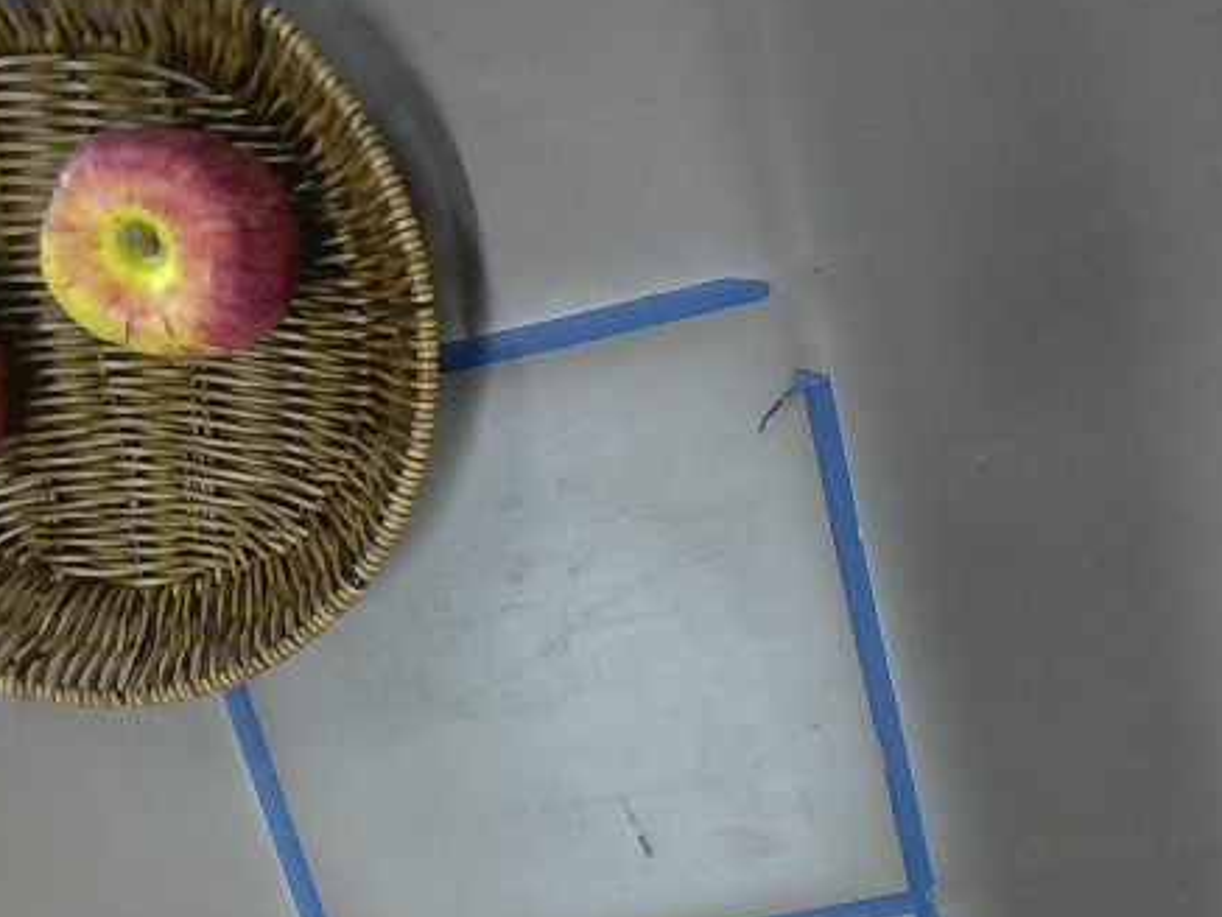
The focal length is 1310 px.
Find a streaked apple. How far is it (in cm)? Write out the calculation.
Position in the image: (169, 227)
Endpoints: (159, 354), (181, 129)
Size in the image = √((181 - 159)² + (354 - 129)²) = 226 px
Physical size ≈ 6.6 cm
Distance = focal length · physical size / size in the image = 1310 · 6.6 / 226 = 38.3 cm
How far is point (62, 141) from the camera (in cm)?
43.5
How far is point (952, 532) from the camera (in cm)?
46.9
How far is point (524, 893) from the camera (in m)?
0.518
